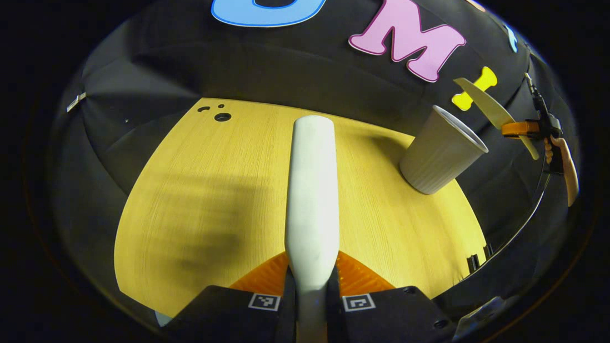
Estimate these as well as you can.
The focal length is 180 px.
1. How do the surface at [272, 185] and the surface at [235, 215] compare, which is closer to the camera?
surface at [235, 215]
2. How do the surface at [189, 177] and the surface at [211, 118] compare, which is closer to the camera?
surface at [189, 177]
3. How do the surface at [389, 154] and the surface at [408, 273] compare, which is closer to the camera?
surface at [408, 273]
